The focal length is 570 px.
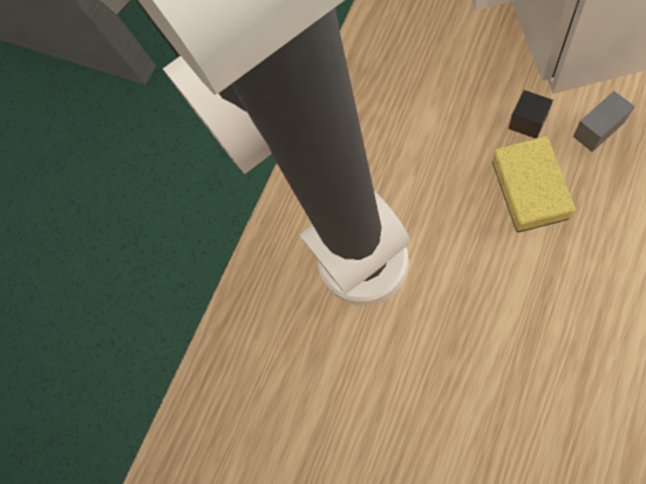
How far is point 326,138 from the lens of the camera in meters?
0.328

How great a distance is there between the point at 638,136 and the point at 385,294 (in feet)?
1.211

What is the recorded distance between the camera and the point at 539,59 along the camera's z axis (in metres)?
0.704

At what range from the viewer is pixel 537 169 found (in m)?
0.660

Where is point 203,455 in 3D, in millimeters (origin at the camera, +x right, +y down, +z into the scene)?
(-137, 245, 663)

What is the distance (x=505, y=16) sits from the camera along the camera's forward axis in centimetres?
76.9

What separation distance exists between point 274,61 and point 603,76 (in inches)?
23.69

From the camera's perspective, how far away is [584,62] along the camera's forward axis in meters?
0.667

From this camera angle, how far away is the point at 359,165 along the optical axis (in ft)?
1.288

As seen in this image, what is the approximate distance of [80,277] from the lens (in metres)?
1.484

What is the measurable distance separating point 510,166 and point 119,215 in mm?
1140

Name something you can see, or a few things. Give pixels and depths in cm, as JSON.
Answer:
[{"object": "sponge", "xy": [532, 184], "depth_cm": 65.5}, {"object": "cube", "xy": [530, 114], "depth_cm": 67.8}, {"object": "block", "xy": [603, 121], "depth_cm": 65.7}]

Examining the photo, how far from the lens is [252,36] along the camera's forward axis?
0.210 meters

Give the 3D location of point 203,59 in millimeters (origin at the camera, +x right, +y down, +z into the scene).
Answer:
(-43, -65, 206)
